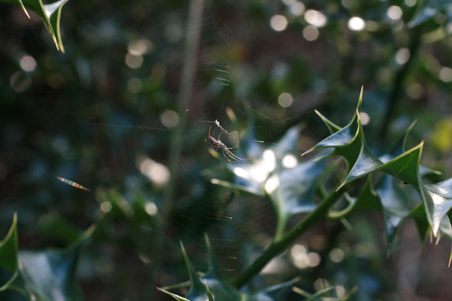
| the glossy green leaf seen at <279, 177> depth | 21.7 cm |
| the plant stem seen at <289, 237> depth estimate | 18.3 cm |
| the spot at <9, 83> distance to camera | 30.4 cm |
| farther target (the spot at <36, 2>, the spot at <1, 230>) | the spot at <1, 230> |
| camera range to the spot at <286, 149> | 23.4 cm |
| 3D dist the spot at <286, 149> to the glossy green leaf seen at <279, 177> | 2.2 cm |
